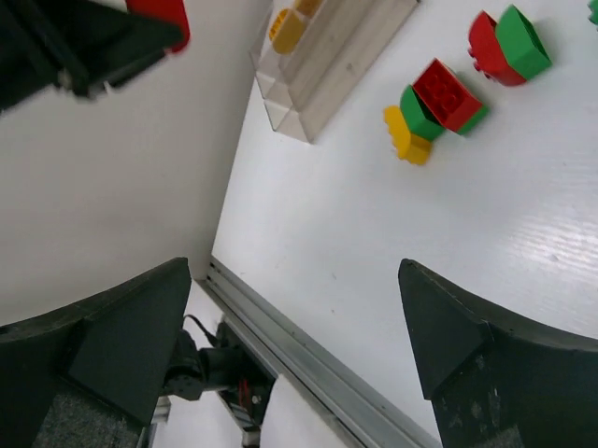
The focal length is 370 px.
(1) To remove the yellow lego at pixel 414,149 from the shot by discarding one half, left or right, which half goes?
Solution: right
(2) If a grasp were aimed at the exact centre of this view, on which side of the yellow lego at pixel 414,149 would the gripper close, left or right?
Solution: left
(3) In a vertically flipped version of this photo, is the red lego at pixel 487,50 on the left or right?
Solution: right
